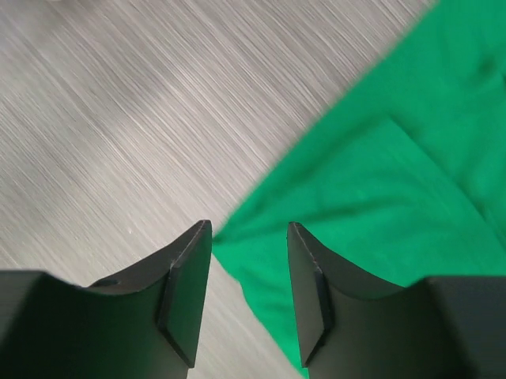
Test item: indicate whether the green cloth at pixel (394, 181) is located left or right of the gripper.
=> right
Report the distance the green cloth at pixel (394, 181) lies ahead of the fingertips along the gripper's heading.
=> ~0.091 m
